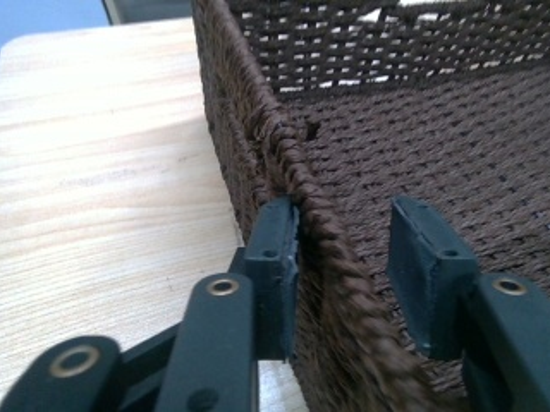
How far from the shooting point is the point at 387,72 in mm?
284

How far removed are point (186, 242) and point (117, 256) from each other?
1.55 inches

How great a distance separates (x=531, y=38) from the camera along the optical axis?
0.302 m

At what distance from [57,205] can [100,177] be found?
3.1cm

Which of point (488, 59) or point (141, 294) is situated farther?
point (488, 59)

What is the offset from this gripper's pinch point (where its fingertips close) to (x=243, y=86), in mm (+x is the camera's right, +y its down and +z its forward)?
(-31, -54, 33)

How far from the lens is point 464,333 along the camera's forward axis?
6.9cm

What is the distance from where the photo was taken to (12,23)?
1.314 meters

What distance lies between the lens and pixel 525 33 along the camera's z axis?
29.7 cm

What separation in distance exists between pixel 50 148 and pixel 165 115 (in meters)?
0.084

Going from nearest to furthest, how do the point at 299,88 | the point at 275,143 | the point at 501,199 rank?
the point at 275,143, the point at 501,199, the point at 299,88

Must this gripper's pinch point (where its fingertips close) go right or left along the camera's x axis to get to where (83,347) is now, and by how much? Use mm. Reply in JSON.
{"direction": "left", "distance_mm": 49}

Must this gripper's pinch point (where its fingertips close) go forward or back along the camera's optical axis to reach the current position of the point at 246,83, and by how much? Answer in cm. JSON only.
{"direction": "forward", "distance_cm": 2.6}

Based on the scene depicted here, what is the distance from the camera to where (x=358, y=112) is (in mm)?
271

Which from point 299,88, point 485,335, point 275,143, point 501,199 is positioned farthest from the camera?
point 299,88

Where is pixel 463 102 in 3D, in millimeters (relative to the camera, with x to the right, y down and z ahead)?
(149, -82, 282)

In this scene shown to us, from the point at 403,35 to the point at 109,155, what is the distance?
9.11 inches

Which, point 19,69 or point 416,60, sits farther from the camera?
point 19,69

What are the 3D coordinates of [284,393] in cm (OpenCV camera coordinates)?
(0.5, 9.0, 17.7)

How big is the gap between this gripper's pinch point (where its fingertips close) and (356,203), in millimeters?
113

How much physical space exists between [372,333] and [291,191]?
1.76 inches

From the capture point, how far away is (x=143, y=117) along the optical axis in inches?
11.92

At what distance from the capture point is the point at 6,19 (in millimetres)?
1306

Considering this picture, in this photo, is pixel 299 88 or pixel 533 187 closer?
pixel 533 187

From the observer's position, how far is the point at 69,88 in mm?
326

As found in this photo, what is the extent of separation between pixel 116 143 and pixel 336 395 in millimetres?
249

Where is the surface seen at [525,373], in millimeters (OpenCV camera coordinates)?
(34, 23, 47)
